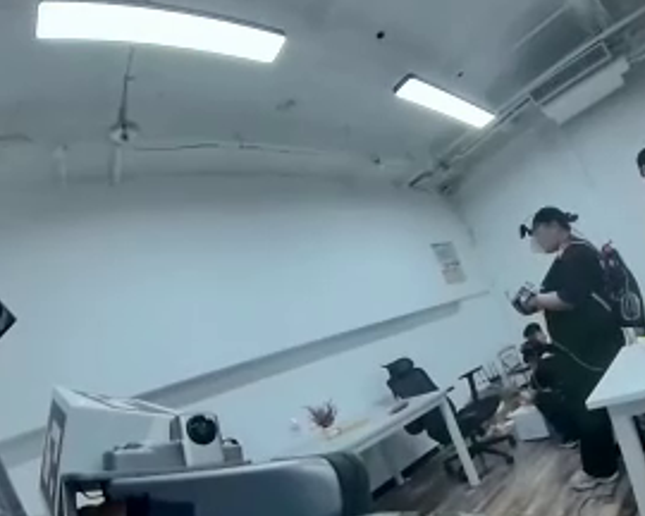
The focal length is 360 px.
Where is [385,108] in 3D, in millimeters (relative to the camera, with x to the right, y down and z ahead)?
(552, -1452, 3438)

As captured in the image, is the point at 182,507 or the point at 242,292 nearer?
the point at 182,507

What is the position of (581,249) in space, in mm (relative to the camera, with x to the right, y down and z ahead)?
(1234, -92, 1465)

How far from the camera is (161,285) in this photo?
8.584 feet

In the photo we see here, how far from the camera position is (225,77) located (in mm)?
2601

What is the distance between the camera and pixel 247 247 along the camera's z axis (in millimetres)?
3078

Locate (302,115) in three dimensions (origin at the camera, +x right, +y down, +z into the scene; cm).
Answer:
(-20.4, -123.2, 320.6)

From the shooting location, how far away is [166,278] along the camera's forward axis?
2.65 m

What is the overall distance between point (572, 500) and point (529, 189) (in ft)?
12.03

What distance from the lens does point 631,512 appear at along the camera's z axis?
3.053 ft

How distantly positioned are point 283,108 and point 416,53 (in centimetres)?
120.9

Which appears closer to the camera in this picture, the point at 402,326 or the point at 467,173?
the point at 402,326

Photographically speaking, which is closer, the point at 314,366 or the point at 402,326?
the point at 314,366

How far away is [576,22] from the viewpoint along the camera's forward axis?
276.8 cm

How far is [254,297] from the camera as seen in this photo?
2901mm

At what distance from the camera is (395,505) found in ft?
7.51

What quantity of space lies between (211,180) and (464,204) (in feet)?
10.71

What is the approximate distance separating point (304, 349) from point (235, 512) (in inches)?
114.14

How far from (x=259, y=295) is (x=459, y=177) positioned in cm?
333.7

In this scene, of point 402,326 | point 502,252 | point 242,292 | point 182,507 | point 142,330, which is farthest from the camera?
point 502,252

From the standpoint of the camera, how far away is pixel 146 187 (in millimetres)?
2895

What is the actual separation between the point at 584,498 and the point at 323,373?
212.8cm

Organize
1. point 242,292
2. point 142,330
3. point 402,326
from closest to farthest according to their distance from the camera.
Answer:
point 142,330, point 242,292, point 402,326
